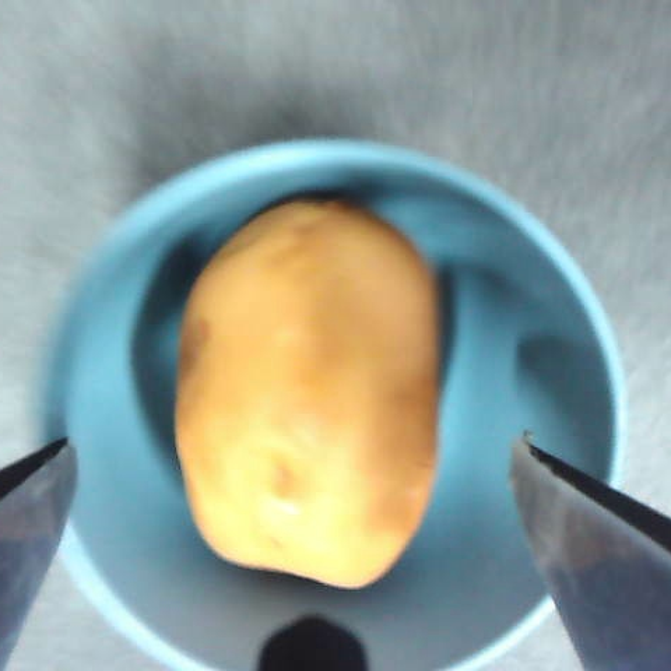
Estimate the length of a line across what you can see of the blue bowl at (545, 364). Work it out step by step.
Physical span ≈ 12.8 cm
Endpoints: (45, 406), (625, 406)
Span in the image = 625 − 45 = 580 px
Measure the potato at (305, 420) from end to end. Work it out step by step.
Physical span ≈ 8.7 cm
Endpoints: (301, 576), (312, 200)
Span in the image = √((312 − 301)² + (576 − 200)²) = 376 px
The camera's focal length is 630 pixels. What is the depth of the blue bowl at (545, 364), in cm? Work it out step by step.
Depth = focal length × physical span ÷ span in the image = 630 × 12.8 ÷ 580 = 13.9 cm
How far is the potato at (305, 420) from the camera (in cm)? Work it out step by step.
Depth = focal length × physical span ÷ span in the image = 630 × 8.7 ÷ 376 = 14.6 cm
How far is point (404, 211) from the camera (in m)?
0.158
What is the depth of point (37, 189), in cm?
17.5
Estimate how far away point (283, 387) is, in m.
0.139
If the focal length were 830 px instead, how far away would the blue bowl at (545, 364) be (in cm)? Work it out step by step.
Depth = focal length × physical span ÷ span in the image = 830 × 12.8 ÷ 580 = 18.3 cm
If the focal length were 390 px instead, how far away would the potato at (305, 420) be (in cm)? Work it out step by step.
Depth = focal length × physical span ÷ span in the image = 390 × 8.7 ÷ 376 = 9.0 cm
